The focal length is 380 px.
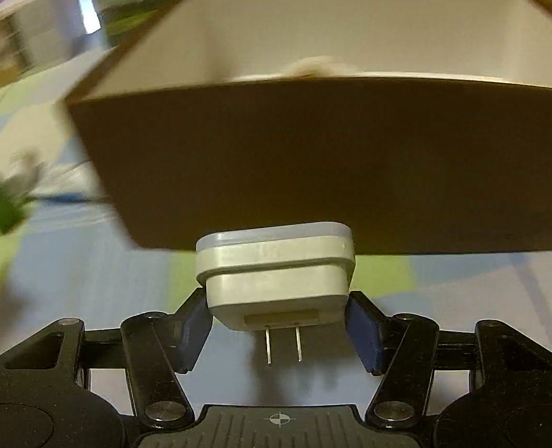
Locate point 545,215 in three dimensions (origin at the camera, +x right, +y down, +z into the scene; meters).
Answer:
(0.163, -0.003, 0.195)

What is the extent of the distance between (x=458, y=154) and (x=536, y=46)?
23.3cm

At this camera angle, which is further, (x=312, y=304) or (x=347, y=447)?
(x=312, y=304)

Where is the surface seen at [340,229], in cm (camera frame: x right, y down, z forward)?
(1.9, 0.2, 11.6)

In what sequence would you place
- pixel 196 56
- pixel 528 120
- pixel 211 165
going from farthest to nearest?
pixel 196 56 → pixel 211 165 → pixel 528 120

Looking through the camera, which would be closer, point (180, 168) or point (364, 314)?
point (364, 314)

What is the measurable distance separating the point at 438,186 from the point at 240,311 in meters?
0.128

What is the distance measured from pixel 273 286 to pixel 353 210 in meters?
0.109

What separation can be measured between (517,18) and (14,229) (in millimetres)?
531

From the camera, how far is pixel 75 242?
275 millimetres

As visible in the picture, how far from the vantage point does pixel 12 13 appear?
453 millimetres

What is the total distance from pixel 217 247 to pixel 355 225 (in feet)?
0.396

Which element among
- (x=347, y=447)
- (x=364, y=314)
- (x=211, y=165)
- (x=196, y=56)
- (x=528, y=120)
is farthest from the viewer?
(x=196, y=56)

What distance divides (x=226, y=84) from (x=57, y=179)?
0.233 m

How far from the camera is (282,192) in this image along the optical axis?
20.6 centimetres

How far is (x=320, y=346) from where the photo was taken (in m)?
0.202

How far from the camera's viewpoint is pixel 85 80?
0.647 feet

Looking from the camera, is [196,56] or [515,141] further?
[196,56]

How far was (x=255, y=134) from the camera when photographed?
0.179 metres

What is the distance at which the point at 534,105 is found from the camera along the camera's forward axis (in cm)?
14.4

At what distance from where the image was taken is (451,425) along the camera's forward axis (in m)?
0.052

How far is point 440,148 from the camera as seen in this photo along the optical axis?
17.2 centimetres

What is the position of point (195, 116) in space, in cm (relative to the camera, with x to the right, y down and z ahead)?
(-3.8, -5.0, 17.5)
